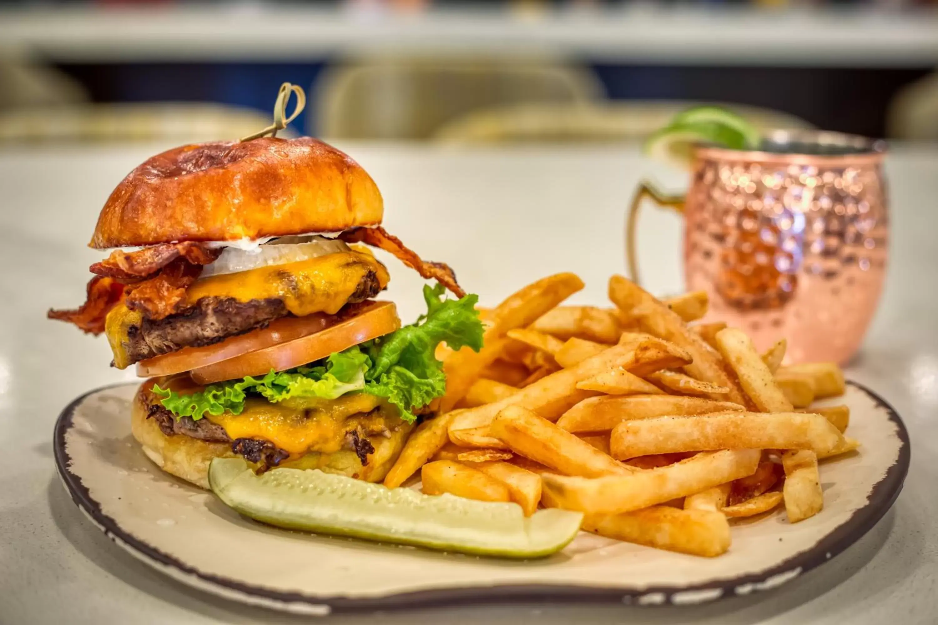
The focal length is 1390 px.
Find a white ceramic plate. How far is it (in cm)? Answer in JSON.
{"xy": [448, 580], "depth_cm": 43.5}
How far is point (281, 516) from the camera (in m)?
0.48
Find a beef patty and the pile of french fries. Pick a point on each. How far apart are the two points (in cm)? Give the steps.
Beef patty: at (216, 322), depth ~ 51.0 cm
Pile of french fries: at (628, 420), depth ~ 50.7 cm
Difference in the image plane ~ 15.5 cm
Depth difference = 51.0 - 50.7 = 0.3 cm
Total distance = sqrt(difference in the image plane**2 + depth difference**2) = sqrt(15.5**2 + 0.3**2) = 15.5 cm
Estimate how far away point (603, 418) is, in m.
0.51
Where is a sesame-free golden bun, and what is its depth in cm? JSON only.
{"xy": [238, 193], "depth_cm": 50.5}
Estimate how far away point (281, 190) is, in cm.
51.1
